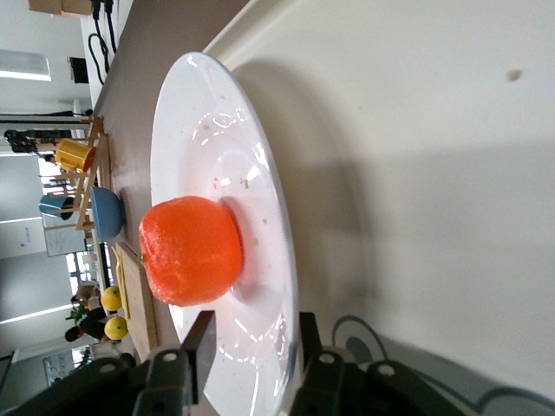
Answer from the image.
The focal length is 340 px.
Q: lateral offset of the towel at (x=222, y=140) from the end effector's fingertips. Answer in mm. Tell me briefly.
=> No towel in view, so I can't say.
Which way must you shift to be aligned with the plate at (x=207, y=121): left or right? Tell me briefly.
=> Left, as far as I can tell.
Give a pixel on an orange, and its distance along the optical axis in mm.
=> (x=188, y=251), 192 mm
